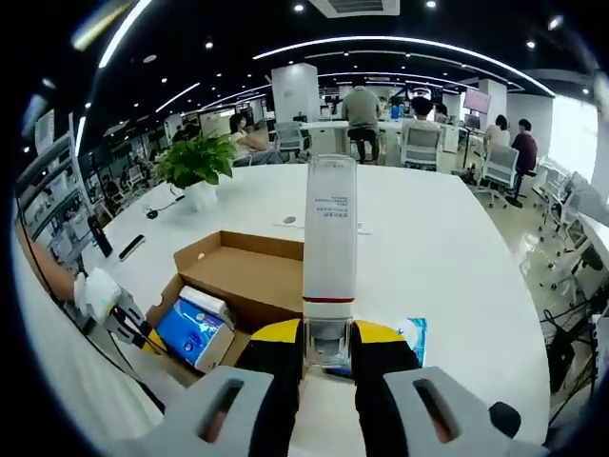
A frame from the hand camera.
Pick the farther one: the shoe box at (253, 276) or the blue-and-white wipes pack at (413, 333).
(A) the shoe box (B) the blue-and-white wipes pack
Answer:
(A)
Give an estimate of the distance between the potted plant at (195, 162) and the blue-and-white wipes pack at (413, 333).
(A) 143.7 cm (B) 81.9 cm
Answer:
(B)
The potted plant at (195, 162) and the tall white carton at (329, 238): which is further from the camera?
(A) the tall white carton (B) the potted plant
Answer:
(B)
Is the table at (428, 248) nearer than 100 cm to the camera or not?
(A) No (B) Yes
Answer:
(B)
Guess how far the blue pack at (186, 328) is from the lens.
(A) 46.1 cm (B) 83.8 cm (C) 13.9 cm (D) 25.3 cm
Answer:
(D)
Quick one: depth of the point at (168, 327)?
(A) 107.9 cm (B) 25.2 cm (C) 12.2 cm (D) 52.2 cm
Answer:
(B)
